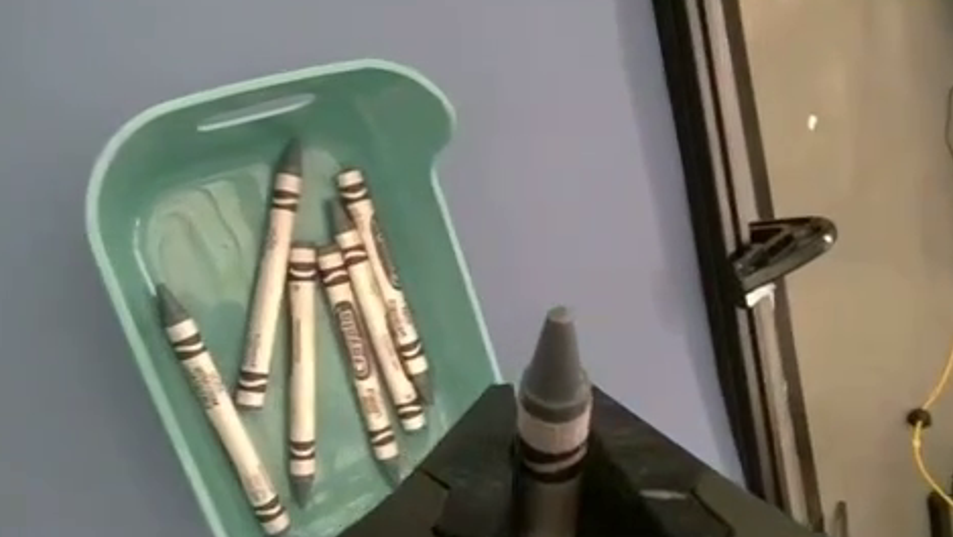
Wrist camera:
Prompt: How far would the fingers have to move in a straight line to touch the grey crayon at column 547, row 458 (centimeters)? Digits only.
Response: 2.5

